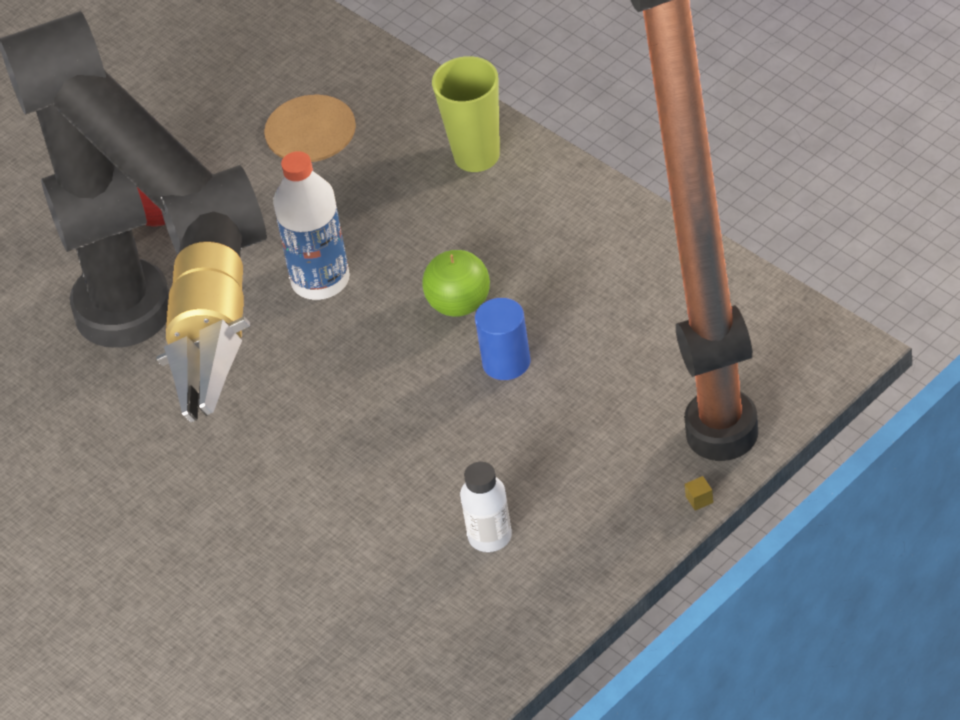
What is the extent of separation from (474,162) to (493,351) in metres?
0.30

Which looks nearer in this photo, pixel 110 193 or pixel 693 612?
pixel 693 612

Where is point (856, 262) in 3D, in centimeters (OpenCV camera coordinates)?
(48.6, -12.6, 478.8)

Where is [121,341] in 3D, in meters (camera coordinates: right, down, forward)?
(-0.373, -0.019, 3.856)

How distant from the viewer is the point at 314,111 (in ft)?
13.32

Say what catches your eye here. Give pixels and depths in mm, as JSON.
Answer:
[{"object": "bottle", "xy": [485, 508], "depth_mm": 3588}]

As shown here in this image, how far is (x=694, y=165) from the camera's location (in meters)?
3.43

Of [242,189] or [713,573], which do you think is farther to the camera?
[713,573]

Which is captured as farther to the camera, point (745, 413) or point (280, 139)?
point (280, 139)

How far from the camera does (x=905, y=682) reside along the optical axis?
143.44 inches

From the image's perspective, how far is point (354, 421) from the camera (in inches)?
148.32

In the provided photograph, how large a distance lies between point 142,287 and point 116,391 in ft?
0.37

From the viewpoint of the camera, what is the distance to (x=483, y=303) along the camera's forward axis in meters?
3.76

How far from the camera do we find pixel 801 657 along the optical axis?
11.278 feet

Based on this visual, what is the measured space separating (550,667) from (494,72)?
706mm

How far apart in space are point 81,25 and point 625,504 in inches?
28.03

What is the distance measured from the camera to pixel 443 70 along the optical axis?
12.891 feet

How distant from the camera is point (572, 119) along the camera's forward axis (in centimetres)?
501.3
